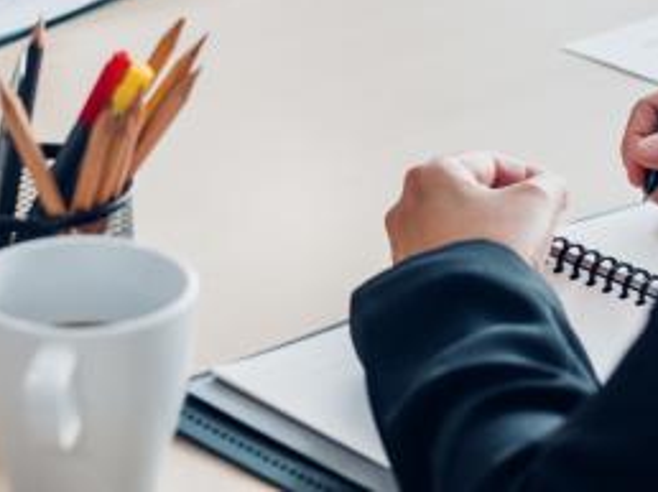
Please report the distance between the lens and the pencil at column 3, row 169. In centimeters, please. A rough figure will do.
About 142 centimeters.

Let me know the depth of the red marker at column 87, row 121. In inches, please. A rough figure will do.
Its depth is about 54 inches.

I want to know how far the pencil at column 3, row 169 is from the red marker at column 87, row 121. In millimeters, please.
Close to 59 millimeters.

